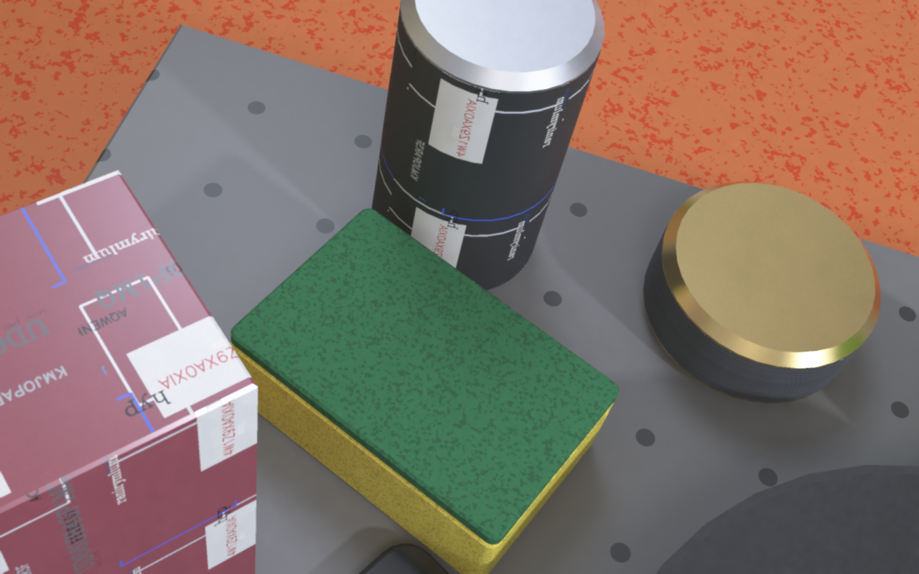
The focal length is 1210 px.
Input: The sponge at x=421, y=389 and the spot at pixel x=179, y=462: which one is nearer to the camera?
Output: the spot at pixel x=179, y=462
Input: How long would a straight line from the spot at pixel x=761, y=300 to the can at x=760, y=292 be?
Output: roughly 0.003m
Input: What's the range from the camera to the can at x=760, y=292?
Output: roughly 0.444m
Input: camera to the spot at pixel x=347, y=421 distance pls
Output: roughly 0.384m
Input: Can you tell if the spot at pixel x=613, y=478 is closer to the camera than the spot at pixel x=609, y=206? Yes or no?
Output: yes
